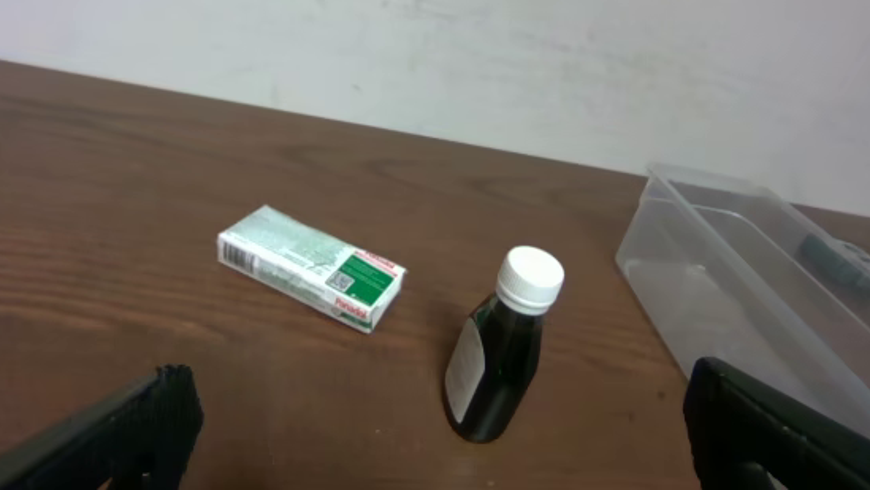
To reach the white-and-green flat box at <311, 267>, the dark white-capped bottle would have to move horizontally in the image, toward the left.
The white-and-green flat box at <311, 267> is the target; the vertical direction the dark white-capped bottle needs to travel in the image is up.
